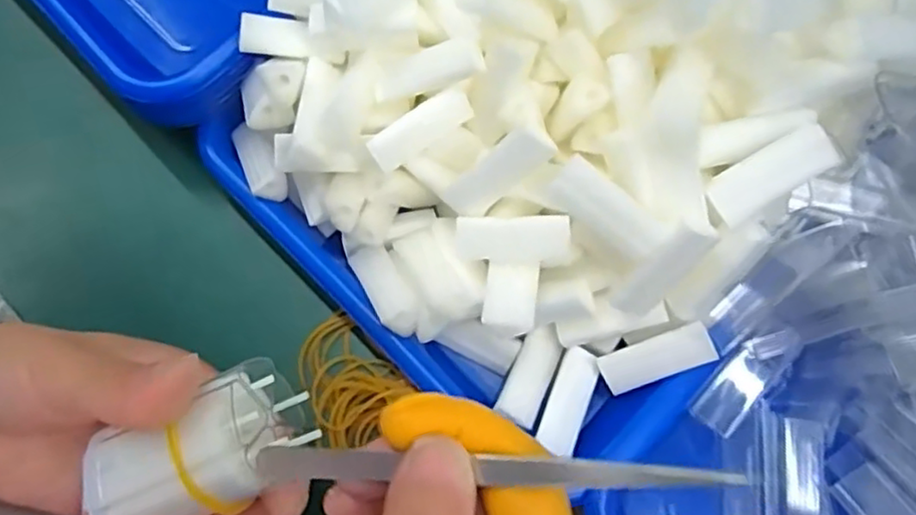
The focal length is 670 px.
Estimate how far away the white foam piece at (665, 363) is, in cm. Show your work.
Edges: (601, 377), (711, 338)
Actual span ≈ 4.8 cm
Span in the image = sqrt((711 - 601)^2 + (377 - 338)^2) = 117 px
Depth = focal length * actual span / span in the image = 670 * 4.8 / 117 = 27.5 cm
